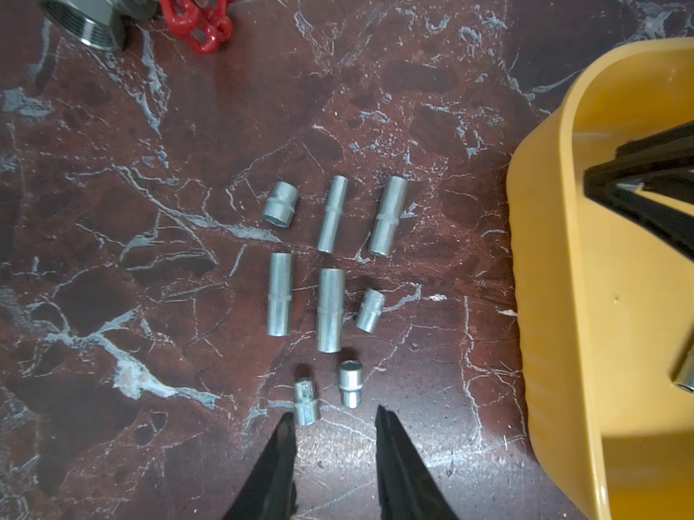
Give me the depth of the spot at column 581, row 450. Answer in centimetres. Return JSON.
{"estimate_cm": 13.7}
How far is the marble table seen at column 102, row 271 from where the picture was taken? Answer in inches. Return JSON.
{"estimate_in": 7.2}
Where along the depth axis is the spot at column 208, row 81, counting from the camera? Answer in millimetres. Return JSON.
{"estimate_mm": 194}
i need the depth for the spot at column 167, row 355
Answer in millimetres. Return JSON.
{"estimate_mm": 183}
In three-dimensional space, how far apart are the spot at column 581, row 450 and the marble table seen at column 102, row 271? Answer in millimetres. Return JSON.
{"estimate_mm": 279}
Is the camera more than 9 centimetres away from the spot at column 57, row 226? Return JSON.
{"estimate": true}
